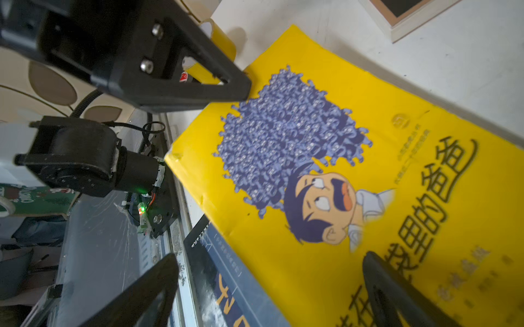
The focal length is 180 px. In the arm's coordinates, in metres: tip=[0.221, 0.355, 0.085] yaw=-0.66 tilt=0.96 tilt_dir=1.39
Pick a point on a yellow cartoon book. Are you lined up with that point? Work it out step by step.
Yellow cartoon book: at (332, 169)
Where the gripper would land if it went straight down: (286, 260)
Offset right in the image ≈ 0.030 m
Offset up in the image ≈ 0.051 m
Image right, in the arm's axes = (cos(yaw), sin(yaw)) = (cos(-0.66), sin(-0.66)) = (0.790, -0.613)
Image up, in the arm's axes = (-sin(yaw), cos(yaw)) = (0.613, 0.790)
Move = offset right · image right + offset up · image up = 0.030 · (0.790, -0.613) + 0.051 · (0.613, 0.790) = (0.055, 0.022) m
Target = tip + move = (0.221, 0.355) + (0.055, 0.022) = (0.276, 0.377) m
Distance to move = √(0.055² + 0.022²) = 0.059 m
Lined up (within 0.02 m)? 0.059 ≥ 0.02, so no
